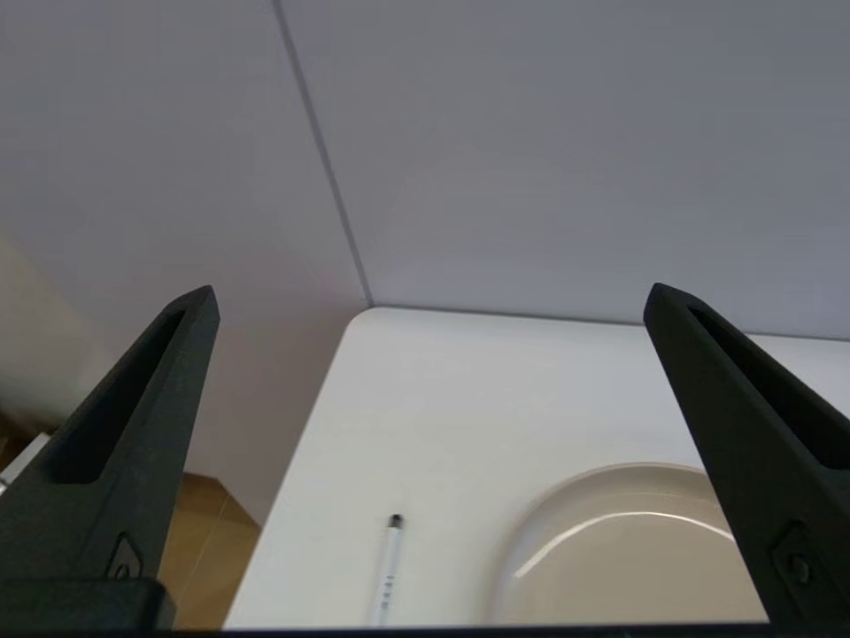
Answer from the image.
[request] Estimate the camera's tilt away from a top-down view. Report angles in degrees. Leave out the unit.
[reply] 44
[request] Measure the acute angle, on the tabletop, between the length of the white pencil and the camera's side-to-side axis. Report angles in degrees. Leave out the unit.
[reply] 82
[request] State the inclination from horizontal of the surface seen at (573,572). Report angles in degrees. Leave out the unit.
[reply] 6
